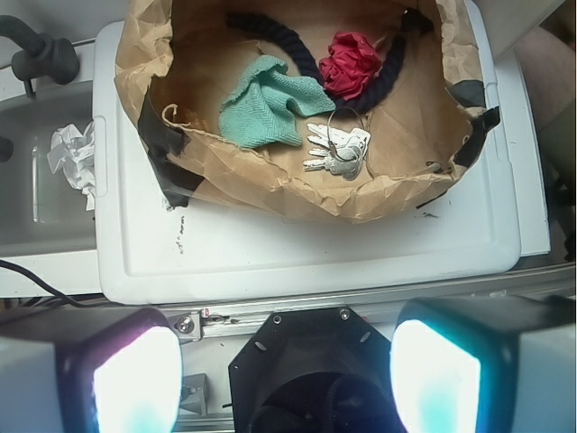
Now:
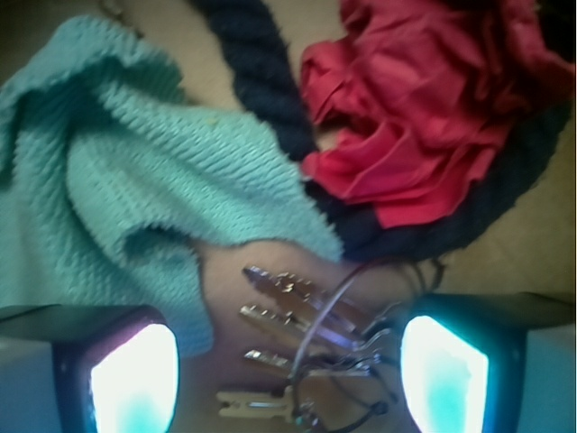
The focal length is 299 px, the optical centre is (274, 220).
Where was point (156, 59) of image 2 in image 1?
[285, 64]
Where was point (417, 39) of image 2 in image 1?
[343, 55]
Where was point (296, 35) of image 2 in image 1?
[316, 56]
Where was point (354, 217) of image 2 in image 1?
[337, 99]
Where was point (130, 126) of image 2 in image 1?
[279, 81]
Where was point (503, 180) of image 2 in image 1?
[376, 86]
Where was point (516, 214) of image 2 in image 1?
[390, 101]
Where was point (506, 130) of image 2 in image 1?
[370, 72]
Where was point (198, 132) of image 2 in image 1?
[297, 80]
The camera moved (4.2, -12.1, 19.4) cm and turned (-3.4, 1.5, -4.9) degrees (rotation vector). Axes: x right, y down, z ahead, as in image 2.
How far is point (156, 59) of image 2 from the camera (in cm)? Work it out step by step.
In image 1: (285, 64)
Lens distortion: too large to triangulate
Depth by eye ~ 6.3 cm
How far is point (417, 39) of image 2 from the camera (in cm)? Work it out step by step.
In image 1: (343, 55)
Lens distortion: too large to triangulate
Depth by eye ~ 4.4 cm
